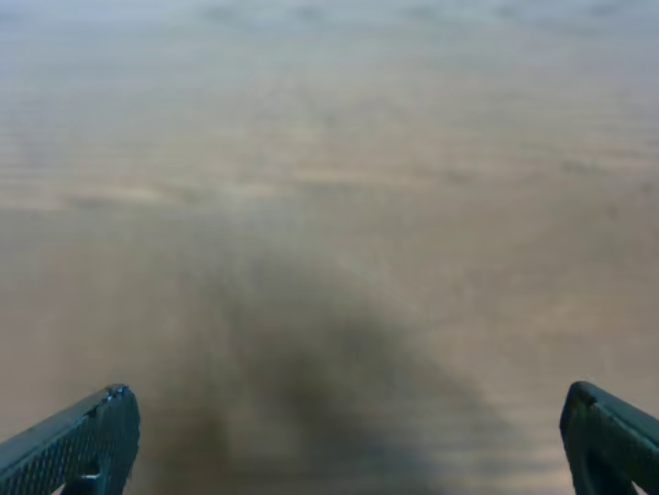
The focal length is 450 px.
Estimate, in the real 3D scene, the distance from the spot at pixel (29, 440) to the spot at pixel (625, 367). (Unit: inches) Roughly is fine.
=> 9 in
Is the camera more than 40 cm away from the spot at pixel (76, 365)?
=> no
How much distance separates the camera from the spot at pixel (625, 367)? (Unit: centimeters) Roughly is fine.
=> 20 cm
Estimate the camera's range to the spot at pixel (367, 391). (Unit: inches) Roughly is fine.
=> 7 in
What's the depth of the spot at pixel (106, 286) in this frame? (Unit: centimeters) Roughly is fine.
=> 22 cm
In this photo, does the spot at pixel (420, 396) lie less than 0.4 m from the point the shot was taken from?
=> yes
